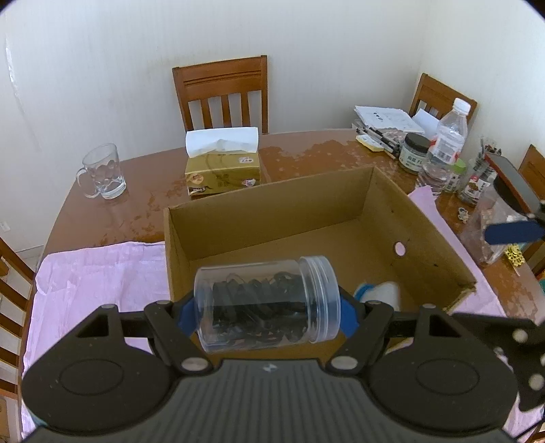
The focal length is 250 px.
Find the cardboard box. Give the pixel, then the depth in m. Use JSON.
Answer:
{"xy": [272, 201], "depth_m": 0.319}

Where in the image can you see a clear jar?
(267, 303)

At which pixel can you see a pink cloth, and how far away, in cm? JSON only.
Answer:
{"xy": [95, 272], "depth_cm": 32.6}

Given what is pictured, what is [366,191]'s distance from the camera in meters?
0.362

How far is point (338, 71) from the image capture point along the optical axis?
3.268 ft

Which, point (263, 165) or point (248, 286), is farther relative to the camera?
point (263, 165)

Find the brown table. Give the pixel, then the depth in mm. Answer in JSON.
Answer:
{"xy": [306, 150], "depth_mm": 568}

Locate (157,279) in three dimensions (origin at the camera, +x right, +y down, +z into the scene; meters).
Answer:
(-0.156, 0.070, 0.327)

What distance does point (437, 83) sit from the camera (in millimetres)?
911

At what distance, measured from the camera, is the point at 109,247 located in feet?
1.190

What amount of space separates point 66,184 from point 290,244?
1286 millimetres

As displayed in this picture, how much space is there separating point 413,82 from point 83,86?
1661mm

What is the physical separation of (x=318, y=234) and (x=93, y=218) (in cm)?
42.7

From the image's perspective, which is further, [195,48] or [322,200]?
[195,48]

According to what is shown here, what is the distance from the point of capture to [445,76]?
2.870ft

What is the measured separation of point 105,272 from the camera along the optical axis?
328 mm

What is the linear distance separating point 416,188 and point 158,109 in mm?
1007

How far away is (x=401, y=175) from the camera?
1.679 ft

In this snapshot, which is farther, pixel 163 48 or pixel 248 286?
pixel 163 48

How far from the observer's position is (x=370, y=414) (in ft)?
0.130

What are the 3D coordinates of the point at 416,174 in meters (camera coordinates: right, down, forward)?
(0.340, -0.126, 0.507)
